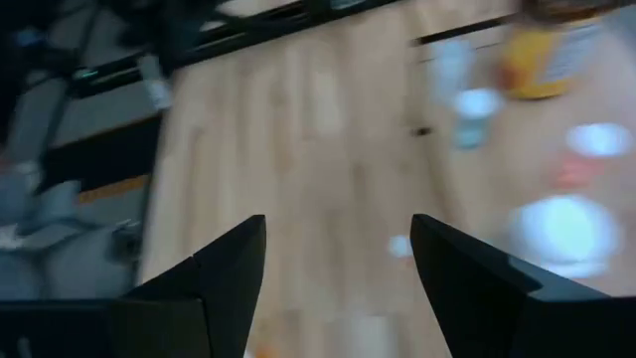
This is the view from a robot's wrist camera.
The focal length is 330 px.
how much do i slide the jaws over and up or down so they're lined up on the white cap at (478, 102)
12.4 cm to the right and 2.0 cm up, then it's aligned.

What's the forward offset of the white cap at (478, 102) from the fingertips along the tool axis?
Approximately 17.5 cm.

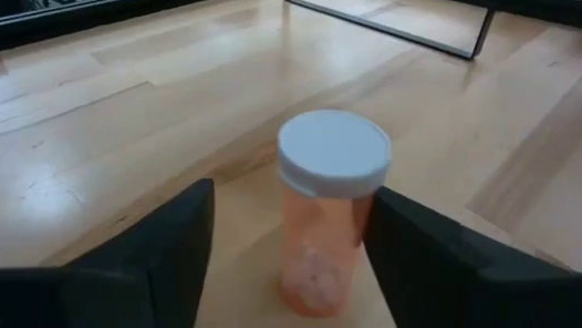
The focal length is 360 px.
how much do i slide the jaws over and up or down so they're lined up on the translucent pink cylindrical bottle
0.8 cm to the right and 2.4 cm up, then it's aligned.

